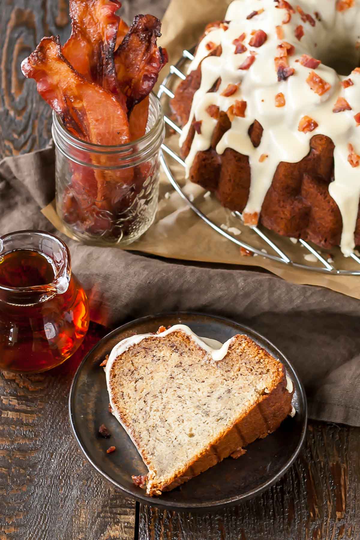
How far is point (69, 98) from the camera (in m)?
0.74
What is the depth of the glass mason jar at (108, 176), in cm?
79.0
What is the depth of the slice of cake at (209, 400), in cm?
71.7
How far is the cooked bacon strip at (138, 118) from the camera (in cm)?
76.8
